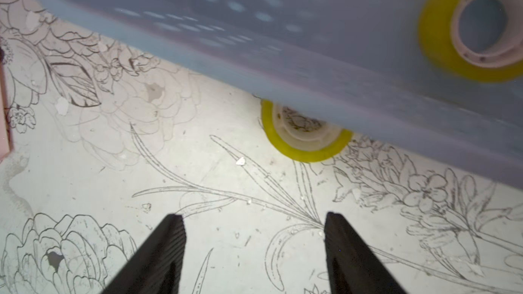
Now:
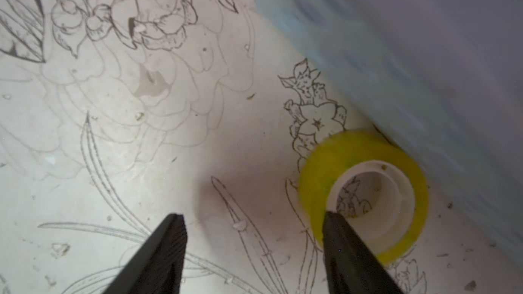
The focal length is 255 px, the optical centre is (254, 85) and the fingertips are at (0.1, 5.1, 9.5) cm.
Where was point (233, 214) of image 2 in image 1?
[233, 155]
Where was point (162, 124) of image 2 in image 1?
[169, 113]
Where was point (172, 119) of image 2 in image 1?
[173, 108]
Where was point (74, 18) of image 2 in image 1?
[104, 73]
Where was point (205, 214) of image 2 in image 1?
[216, 161]
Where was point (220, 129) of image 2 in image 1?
[202, 102]
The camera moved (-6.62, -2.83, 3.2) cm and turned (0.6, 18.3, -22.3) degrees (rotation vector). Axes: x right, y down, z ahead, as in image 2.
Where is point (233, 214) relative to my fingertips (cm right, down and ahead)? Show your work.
In image 1: (233, 155)
Lens distortion: small
Corrected for the turn = (233, 155) rotated by (-0.6, -18.3, 22.3) degrees = (118, 134)
Parallax in x = 118 − 233 = -115 px
Pixels from centre = 118 − 254 = -136 px
Depth = (focal length × move right − pixels from centre × move ahead) ÷ parallax = (255 × (-6.62) − (-136) × 3.2) ÷ (-115) = (-1688.1 − (-435.2)) ÷ (-115) = -1252.9 ÷ (-115) = 10.9 cm
Right of the camera ≈ -0.9 cm
Down from the camera ≈ 5.2 cm
From the fingertips = (right, down, depth) − fingertips = (-0.9, 5.2, 10.9) − (0.1, 5.1, 9.5) = (-1.0, 0.1, 1.4) cm
Between the fingers? maybe
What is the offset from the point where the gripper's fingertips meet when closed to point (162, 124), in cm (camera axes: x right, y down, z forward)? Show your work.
In image 1: (169, 113)
Lens distortion: small
Corrected for the turn = (169, 113) rotated by (-0.6, -18.3, 22.3) degrees = (60, 63)
Parallax in x = 60 − 162 = -102 px
Pixels from centre = 60 − 254 = -194 px
Depth = (focal length × move right − pixels from centre × move ahead) ÷ parallax = (255 × (-6.62) − (-194) × 3.2) ÷ (-102) = (-1688.1 − (-620.8)) ÷ (-102) = -1067.3 ÷ (-102) = 10.5 cm
Right of the camera = (x − centre x) × depth ÷ focal length = (162 − 254) × 10.5 ÷ 255 = -3.8 cm
Down from the camera = (y − centre y) × depth ÷ focal length = (124 − 85) × 10.5 ÷ 255 = 1.6 cm
From the fingertips = (right, down, depth) − fingertips = (-3.8, 1.6, 10.5) − (0.1, 5.1, 9.5) = (-3.9, -3.5, 1.0) cm
Between the fingers? no
